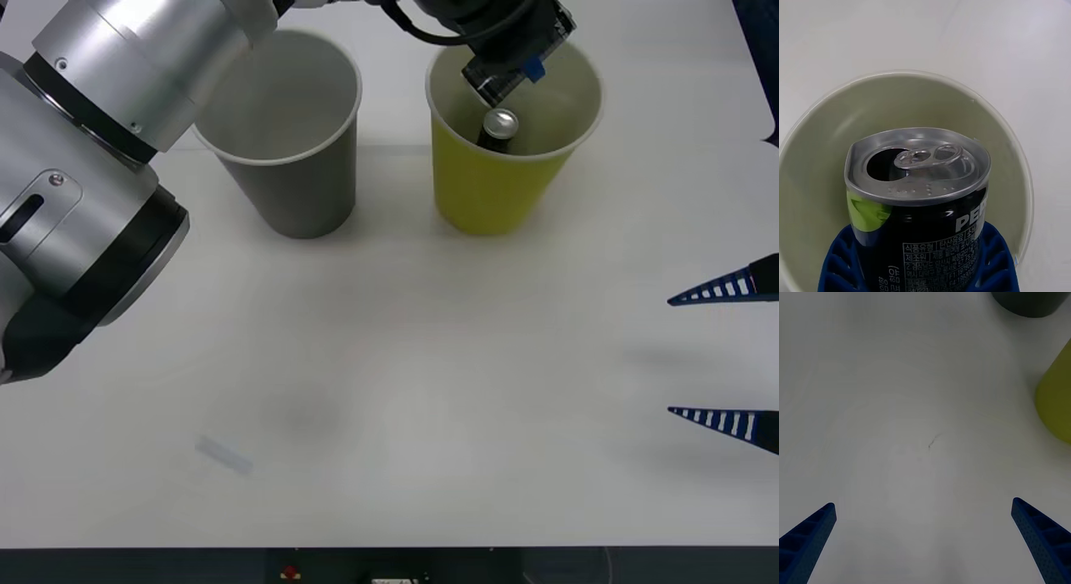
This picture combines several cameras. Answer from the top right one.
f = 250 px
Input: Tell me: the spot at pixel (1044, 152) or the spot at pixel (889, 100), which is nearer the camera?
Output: the spot at pixel (889, 100)
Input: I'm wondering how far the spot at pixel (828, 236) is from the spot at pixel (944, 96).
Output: 18.1 centimeters
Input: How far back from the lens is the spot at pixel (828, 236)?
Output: 25.5 centimeters
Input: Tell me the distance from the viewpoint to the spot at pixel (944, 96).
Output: 23.4 centimeters
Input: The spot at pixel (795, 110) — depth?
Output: 45.0 centimeters
